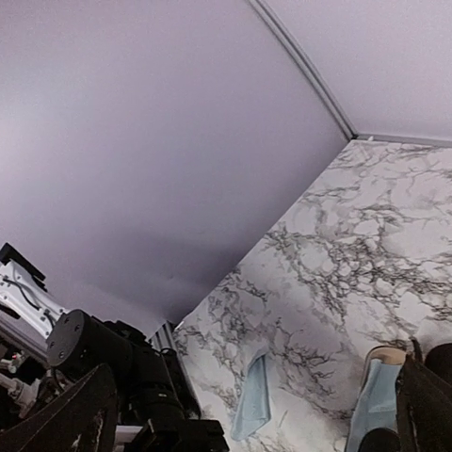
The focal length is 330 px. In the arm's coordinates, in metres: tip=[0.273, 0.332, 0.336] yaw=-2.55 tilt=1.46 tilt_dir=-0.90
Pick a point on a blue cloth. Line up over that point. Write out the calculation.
Blue cloth: at (253, 413)
Spot straight below the gripper: below the image
Offset right in the image ~ -0.237 m
Offset up in the image ~ 0.160 m
Image right, in the arm's axes = (cos(yaw), sin(yaw)) = (cos(-2.55), sin(-2.55)) = (-0.830, -0.558)
Image up, in the arm's axes = (-sin(yaw), cos(yaw)) = (0.558, -0.830)
Move = offset right * image right + offset up * image up = -0.237 * (-0.830, -0.558) + 0.160 * (0.558, -0.830) = (0.286, -0.001) m
New position = tip + move = (0.273, 0.332) + (0.286, -0.001) = (0.559, 0.331) m
Distance to move = sqrt(0.286**2 + (-0.001)**2) = 0.286 m
Lined up before the move (within 0.02 m)? 0.286 >= 0.02, so no
